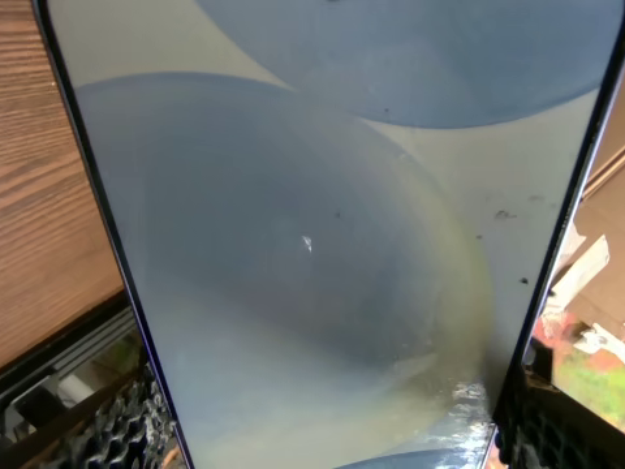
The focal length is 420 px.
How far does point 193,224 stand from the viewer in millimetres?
69

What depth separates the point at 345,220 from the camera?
67 mm

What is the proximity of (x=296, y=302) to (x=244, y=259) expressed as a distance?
1.2cm

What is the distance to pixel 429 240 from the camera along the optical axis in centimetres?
6.7

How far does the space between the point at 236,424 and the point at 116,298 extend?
38.0 centimetres

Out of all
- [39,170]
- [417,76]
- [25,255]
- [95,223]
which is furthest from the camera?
[95,223]

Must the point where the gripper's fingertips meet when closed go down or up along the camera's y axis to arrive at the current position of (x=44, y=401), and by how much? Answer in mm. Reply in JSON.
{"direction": "down", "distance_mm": 107}

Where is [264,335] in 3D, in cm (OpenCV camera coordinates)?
(-0.9, 1.9, 7.9)

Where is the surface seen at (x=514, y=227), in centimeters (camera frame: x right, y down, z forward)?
(3.2, -0.1, 6.5)

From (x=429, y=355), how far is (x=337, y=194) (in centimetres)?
3.8

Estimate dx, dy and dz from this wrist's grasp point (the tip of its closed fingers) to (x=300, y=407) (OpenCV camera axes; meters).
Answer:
(-0.008, 0.002, -0.006)

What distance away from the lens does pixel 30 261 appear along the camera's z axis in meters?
0.295

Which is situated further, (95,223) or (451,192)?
(95,223)

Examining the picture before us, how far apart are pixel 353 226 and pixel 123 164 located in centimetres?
3.6

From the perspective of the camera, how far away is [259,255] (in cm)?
7.1

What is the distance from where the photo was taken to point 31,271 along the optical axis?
0.303 m

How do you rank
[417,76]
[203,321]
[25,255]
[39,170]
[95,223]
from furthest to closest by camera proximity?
[95,223], [25,255], [39,170], [203,321], [417,76]

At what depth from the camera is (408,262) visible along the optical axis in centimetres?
6.9

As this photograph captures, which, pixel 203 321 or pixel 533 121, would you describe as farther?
pixel 203 321

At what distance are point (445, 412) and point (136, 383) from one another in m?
0.063

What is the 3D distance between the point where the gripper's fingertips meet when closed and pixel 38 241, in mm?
269

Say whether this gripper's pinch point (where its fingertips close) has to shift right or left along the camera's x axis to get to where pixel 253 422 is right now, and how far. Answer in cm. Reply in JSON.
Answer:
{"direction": "left", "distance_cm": 1.8}

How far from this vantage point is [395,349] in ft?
0.260

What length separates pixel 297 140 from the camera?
0.061 metres

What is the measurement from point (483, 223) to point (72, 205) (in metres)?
0.293

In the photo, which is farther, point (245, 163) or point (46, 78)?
point (46, 78)

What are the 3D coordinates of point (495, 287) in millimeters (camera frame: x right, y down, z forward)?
(32, 9, 71)
